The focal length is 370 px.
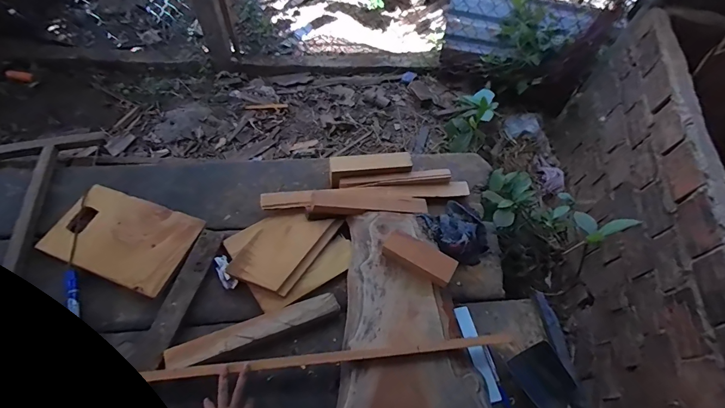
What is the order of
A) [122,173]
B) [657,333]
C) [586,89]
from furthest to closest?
1. [586,89]
2. [657,333]
3. [122,173]

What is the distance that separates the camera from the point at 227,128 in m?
1.810

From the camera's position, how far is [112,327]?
0.759 meters

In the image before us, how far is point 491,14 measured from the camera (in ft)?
5.563

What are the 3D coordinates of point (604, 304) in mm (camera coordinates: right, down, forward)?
(860, 359, 1300)

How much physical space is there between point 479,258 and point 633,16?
1463 mm

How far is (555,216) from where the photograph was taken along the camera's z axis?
1.290 metres

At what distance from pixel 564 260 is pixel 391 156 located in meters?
1.072

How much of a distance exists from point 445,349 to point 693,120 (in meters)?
1.092

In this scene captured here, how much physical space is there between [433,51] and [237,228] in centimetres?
206.4

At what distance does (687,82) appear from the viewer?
1187mm

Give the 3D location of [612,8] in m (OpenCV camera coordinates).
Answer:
(1.106, -0.863, 1.616)

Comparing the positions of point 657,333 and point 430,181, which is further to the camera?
point 657,333

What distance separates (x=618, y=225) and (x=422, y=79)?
135.3 cm

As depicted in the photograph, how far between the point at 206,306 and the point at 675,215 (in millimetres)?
1313

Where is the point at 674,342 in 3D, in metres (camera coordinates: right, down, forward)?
(0.855, 0.379, 1.001)

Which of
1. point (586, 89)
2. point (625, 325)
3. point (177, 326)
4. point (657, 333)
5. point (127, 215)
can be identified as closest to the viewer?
point (177, 326)

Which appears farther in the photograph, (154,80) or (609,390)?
(154,80)

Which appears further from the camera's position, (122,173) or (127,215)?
(122,173)

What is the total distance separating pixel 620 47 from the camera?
5.338ft

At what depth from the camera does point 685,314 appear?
3.228 ft

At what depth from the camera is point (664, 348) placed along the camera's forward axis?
1027 mm

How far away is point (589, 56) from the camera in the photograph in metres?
1.769
